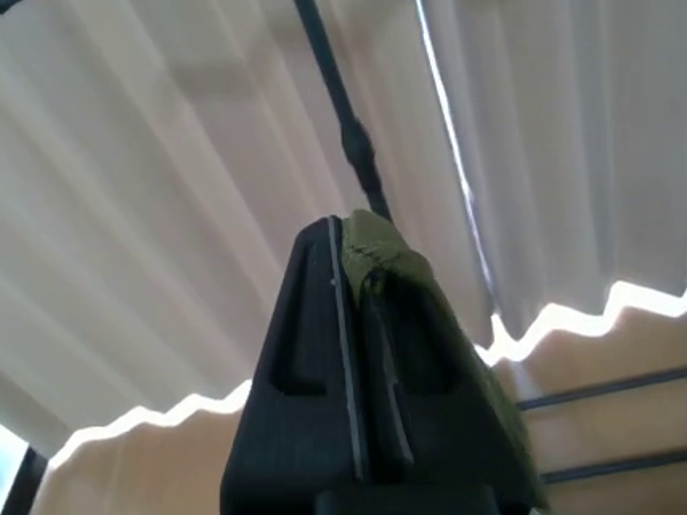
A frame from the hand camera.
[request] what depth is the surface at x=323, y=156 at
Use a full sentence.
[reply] The surface at x=323, y=156 sits 86.8 centimetres from the camera.
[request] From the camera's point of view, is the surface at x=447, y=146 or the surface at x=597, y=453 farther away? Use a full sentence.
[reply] Between the surface at x=447, y=146 and the surface at x=597, y=453, the one that lies farther from the camera is the surface at x=597, y=453.
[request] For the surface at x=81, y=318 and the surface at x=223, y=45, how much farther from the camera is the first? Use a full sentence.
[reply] The front-to-back separation from the surface at x=223, y=45 back to the surface at x=81, y=318 is 40.4 centimetres.
